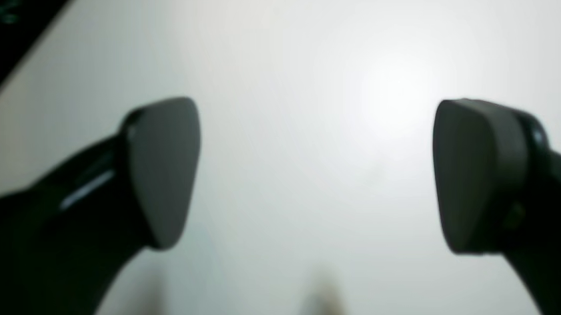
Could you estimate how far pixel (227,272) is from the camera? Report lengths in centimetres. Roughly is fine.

Around 21 centimetres.

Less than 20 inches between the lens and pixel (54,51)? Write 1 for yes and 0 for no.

1

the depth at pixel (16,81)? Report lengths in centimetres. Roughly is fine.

Around 27 centimetres.

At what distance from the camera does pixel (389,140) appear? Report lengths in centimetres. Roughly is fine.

Around 22 centimetres.

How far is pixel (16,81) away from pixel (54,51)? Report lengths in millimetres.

Around 33 millimetres.

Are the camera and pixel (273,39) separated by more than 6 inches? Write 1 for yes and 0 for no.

1

